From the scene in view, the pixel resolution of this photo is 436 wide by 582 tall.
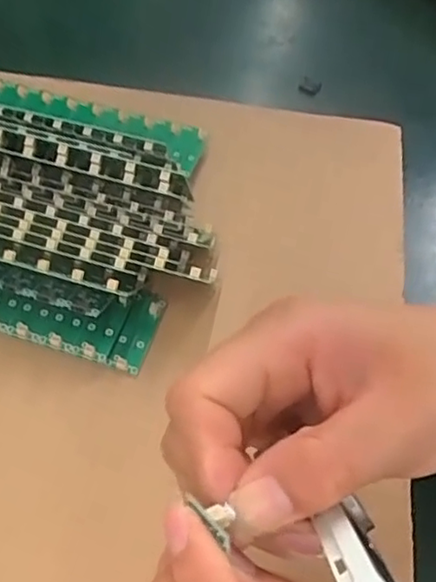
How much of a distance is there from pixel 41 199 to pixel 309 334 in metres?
0.21

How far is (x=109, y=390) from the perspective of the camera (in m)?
0.32

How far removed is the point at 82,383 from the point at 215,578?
0.19 meters

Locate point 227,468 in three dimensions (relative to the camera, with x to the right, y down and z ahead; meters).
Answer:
(0.002, 0.047, 0.164)

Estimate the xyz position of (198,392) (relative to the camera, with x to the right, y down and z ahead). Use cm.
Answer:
(-0.5, 2.8, 17.0)

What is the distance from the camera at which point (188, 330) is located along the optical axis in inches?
13.66

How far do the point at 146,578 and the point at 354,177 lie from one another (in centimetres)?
27.6

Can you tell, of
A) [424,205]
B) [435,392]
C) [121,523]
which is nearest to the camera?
[435,392]

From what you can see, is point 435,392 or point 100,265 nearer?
point 435,392

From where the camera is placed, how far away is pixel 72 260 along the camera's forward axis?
1.051 feet

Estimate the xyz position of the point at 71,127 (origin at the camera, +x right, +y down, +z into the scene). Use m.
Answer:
(-0.085, -0.094, 0.364)

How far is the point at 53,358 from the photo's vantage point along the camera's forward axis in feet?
1.08

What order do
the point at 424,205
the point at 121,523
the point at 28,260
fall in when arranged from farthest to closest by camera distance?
1. the point at 424,205
2. the point at 28,260
3. the point at 121,523

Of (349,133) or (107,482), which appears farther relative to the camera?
(349,133)

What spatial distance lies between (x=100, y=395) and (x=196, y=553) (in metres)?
0.18

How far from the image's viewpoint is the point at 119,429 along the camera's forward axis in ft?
1.03

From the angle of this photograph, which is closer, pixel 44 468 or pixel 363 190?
pixel 44 468

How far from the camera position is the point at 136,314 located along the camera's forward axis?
34.4 cm

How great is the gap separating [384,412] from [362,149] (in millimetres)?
303

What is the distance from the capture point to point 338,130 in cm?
44.9

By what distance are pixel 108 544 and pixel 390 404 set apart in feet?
0.58

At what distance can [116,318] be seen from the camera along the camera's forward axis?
1.109ft

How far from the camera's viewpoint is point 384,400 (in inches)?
6.70
